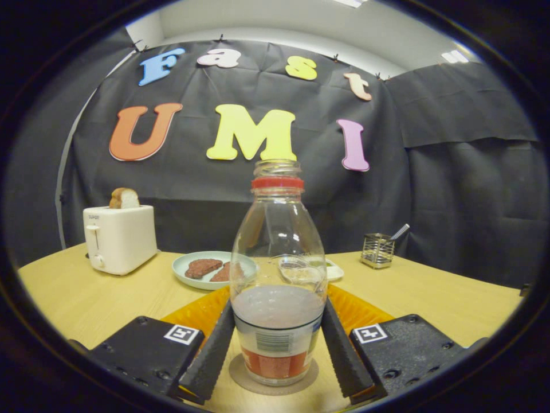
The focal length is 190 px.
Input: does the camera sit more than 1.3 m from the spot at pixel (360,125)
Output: no
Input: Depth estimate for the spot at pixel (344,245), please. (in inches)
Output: Close to 30.2 in.
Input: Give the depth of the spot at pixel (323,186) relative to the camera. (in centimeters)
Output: Estimated at 74.6 cm.
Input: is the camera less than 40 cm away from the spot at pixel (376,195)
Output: no
